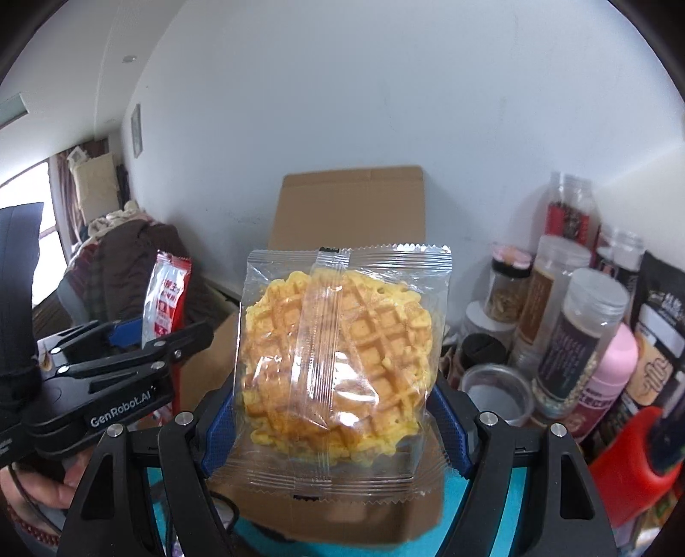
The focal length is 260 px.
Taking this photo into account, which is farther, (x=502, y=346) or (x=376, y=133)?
(x=376, y=133)

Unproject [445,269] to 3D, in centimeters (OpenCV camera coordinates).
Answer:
(4.9, -1.1, 11.2)

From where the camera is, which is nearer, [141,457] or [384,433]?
[141,457]

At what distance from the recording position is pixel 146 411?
0.276 feet

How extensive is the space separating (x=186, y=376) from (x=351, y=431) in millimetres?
238

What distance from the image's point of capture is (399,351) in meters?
0.094

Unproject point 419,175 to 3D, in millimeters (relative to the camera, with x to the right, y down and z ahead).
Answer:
(118, -168, 338)

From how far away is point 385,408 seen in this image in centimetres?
8.7

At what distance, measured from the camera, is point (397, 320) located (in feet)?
0.329

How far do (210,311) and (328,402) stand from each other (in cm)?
79.9

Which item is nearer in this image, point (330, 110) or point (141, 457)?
point (141, 457)

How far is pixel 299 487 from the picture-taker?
0.087 m

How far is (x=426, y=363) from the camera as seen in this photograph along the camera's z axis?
94 millimetres

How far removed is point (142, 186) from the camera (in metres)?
1.399

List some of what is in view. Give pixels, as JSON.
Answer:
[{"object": "red container", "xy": [634, 467]}, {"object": "clear-wrapped yellow waffle", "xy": [338, 364]}, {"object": "pink bottle", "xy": [608, 377]}]

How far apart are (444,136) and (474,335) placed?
0.882 ft

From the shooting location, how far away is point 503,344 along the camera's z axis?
0.268 m

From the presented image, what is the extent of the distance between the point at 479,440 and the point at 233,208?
0.778 metres
